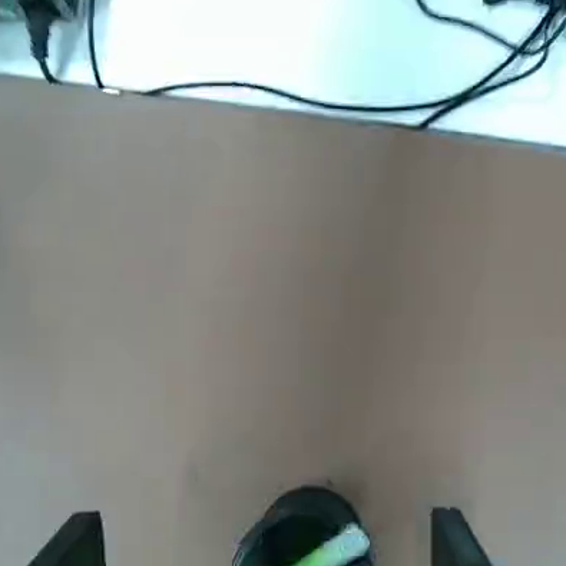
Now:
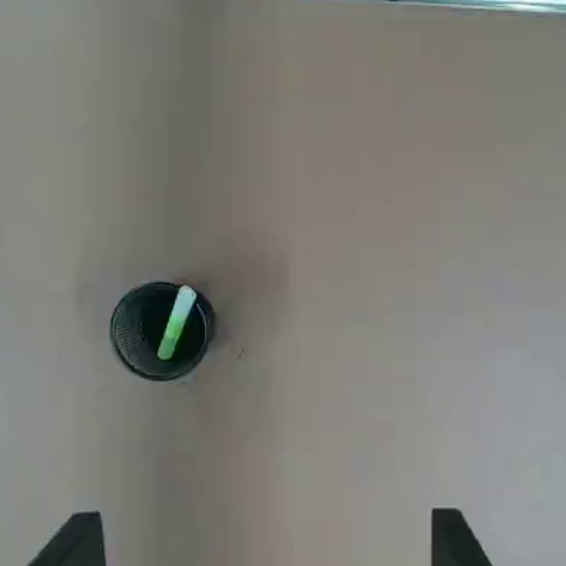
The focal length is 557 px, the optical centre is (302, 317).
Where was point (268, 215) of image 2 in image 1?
[458, 416]
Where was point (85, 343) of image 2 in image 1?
[186, 545]
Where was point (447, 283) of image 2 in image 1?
out of view
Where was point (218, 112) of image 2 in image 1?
[409, 274]
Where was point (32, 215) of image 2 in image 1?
[156, 367]
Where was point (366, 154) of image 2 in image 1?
out of view
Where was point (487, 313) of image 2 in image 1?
out of view
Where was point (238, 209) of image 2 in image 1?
[418, 402]
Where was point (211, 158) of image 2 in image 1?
[392, 330]
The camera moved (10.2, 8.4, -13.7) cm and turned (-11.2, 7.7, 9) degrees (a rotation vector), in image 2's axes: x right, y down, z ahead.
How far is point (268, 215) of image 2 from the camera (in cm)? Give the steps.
Match in image 1: (458, 416)
Lens distortion: small
Without the rotation = (458, 416) rotated by (11.2, -7.7, -9) degrees = (383, 286)
Disparity in x = 383 - 268 = 115 px
Pixels from centre = 383 - 302 = 81 px
Depth = (focal length * move right - pixels from centre * move ahead) / disparity = (557 * 10.2 - 81 * (-13.7)) / 115 = (5681.4 - (-1109.7)) / 115 = 6791.1 / 115 = 59.1 cm
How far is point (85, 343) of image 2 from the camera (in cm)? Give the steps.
Match in image 1: (186, 545)
Lens distortion: small
Without the rotation = (186, 545) rotated by (11.2, -7.7, -9) degrees = (143, 452)
Disparity in y = 452 - 343 = 109 px
Pixels from centre = 452 - 317 = 135 px
Depth = (focal length * move down - pixels from centre * move ahead) / disparity = (557 * 8.4 - 135 * (-13.7)) / 109 = (4678.8 - (-1849.5)) / 109 = 6528.3 / 109 = 59.9 cm
